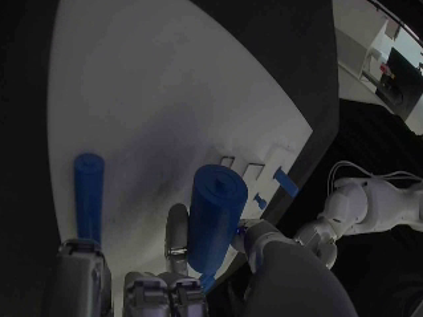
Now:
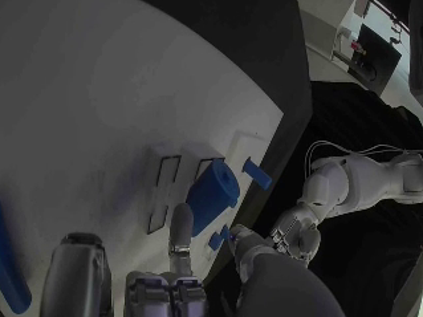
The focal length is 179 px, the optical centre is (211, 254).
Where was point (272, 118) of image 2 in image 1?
[303, 133]
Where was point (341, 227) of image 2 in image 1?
[357, 247]
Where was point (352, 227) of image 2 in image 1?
[367, 248]
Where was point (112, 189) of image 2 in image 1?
[178, 171]
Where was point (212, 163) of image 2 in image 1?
[253, 168]
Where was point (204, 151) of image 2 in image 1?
[250, 156]
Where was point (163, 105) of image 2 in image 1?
[226, 113]
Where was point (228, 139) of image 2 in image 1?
[266, 149]
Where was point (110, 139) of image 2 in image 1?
[186, 132]
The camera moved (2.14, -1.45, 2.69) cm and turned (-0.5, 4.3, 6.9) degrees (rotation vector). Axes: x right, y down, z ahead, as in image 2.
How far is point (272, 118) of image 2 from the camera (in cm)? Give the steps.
Match in image 1: (303, 133)
Lens distortion: too large to triangulate
Depth ~ 24.9 cm
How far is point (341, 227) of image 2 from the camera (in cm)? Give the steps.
Match in image 1: (357, 247)
Lens distortion: too large to triangulate
Depth ~ 82.4 cm
